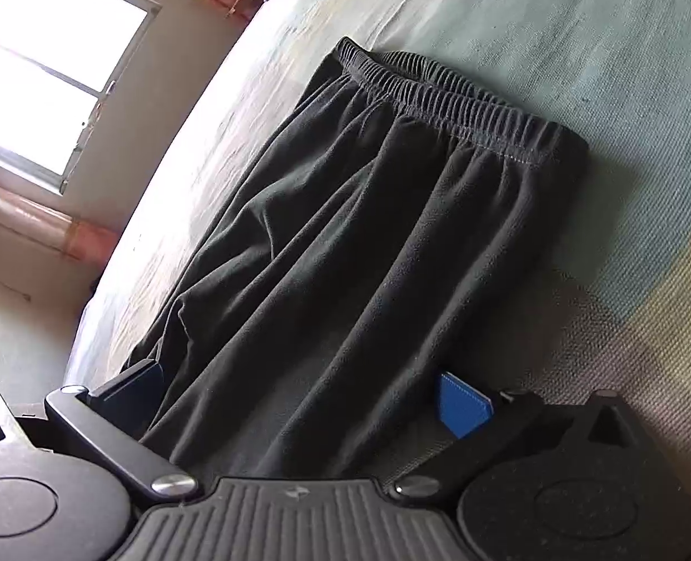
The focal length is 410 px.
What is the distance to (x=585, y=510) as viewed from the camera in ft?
0.157

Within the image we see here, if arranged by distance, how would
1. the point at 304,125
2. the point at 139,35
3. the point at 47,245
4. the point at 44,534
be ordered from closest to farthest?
1. the point at 44,534
2. the point at 304,125
3. the point at 139,35
4. the point at 47,245

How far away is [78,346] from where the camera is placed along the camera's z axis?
4.370 ft

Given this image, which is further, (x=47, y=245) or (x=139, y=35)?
(x=47, y=245)

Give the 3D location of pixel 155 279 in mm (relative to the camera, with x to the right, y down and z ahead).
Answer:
(-290, 0, 588)

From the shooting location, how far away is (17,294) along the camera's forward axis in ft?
7.157

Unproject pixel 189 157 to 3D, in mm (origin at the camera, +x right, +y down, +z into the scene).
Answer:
(-319, -255, 788)

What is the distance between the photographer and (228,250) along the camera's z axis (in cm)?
33.1

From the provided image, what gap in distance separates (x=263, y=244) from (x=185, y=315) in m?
0.081

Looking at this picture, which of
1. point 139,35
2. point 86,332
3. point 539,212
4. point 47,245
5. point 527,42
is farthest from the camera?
point 47,245

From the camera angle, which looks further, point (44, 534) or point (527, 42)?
point (527, 42)

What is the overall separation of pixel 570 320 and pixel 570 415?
0.150 ft

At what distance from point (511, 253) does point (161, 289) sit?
0.502 m

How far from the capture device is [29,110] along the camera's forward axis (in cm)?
197.0

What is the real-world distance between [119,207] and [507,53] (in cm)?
277.5

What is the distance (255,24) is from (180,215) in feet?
2.567

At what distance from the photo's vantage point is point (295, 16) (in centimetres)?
61.0

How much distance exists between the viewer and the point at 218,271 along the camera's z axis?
313mm

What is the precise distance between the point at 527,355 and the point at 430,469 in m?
0.075

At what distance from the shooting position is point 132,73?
2037 millimetres

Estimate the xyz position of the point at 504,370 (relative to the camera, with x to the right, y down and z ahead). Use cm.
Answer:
(5.3, 3.0, 12.9)

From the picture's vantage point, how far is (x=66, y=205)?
7.548ft

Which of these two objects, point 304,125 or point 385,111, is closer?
point 385,111
